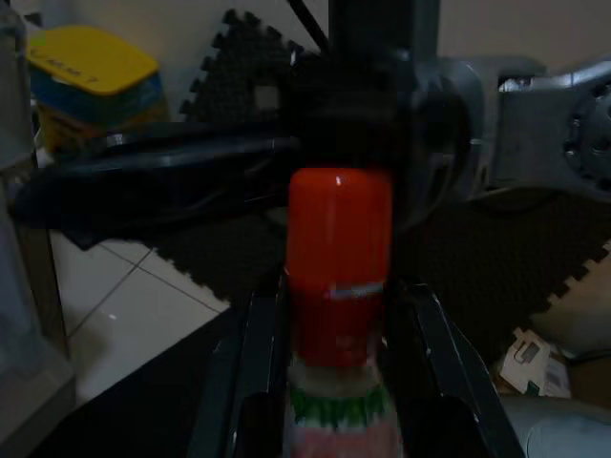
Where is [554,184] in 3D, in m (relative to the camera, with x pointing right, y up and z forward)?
(0.103, 0.019, 0.160)

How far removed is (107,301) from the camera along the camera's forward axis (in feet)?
2.642

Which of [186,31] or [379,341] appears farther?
[186,31]

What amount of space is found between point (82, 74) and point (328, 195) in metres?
0.929

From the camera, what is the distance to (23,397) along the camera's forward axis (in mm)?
407

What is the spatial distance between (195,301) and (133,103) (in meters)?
0.473

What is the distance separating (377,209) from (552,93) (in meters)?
0.109

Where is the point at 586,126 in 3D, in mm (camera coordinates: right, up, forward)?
(106, 39, 144)

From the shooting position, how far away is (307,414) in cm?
8.6

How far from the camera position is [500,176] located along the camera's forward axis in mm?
164

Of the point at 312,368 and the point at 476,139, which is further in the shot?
the point at 476,139

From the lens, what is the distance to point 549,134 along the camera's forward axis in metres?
0.151

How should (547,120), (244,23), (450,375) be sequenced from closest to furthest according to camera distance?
(450,375) < (547,120) < (244,23)

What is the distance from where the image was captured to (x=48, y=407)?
429 mm

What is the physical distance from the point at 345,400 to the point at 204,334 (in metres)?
0.807

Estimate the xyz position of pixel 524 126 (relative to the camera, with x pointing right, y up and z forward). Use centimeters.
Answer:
(8.7, 4.2, 15.3)

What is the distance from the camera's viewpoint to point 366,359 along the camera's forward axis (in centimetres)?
9.0

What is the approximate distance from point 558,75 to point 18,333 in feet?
1.516

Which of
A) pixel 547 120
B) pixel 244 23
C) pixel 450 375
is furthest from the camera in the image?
pixel 244 23

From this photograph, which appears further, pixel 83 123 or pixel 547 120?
pixel 83 123

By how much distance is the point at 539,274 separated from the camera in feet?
2.624

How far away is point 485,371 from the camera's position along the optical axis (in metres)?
0.071

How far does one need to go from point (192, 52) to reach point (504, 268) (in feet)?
2.796
